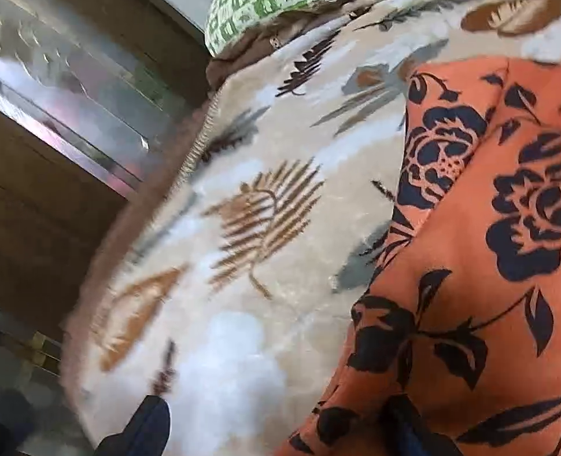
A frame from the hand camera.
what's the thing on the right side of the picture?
it's a piece of orange fabric with a dark floral print.

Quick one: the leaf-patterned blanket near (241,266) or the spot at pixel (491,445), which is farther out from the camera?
leaf-patterned blanket near (241,266)

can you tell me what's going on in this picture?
a gripper is over a bed with a beige leaf-print blanket, with a floral cloth lying on the right and part of a green and white item at the top.

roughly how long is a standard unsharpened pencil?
it's about 19 centimeters long.

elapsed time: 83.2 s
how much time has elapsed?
83.2 seconds have elapsed.

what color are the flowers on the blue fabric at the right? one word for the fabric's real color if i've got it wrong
orange

